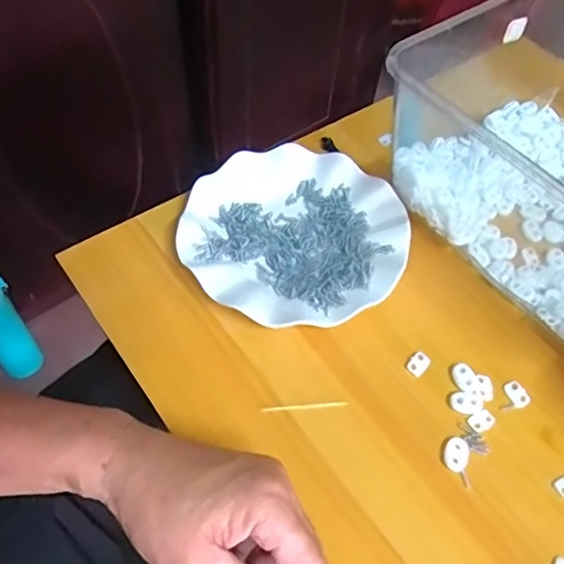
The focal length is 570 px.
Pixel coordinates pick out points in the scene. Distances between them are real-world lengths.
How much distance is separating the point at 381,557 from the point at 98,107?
0.746m

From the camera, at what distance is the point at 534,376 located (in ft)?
1.425

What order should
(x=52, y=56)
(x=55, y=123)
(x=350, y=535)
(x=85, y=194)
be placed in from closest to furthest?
(x=350, y=535) → (x=52, y=56) → (x=55, y=123) → (x=85, y=194)

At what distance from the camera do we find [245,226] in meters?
0.489

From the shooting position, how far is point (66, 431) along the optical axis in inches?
11.97

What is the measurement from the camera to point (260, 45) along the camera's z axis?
0.832 metres

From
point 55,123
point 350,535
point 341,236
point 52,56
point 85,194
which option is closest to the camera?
point 350,535

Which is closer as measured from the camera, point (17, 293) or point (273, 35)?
point (273, 35)

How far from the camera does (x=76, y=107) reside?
848 millimetres

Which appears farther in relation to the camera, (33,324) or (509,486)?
(33,324)

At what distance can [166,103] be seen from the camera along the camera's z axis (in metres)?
0.906

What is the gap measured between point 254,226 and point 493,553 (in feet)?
0.979

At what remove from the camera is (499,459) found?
39.4 centimetres

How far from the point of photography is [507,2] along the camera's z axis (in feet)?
1.521

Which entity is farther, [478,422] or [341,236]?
[341,236]

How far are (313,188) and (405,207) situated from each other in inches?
3.34

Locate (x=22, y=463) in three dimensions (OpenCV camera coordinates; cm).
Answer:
(-13.6, 9.5, 30.1)

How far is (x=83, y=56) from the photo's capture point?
792mm

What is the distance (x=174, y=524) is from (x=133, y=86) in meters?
0.736

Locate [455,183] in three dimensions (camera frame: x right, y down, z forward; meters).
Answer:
(0.155, -0.088, 0.513)

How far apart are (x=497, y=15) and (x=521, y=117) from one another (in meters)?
0.126

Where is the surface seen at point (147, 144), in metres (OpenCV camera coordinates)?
(-0.221, -0.226, 0.942)

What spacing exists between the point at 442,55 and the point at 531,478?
0.325m
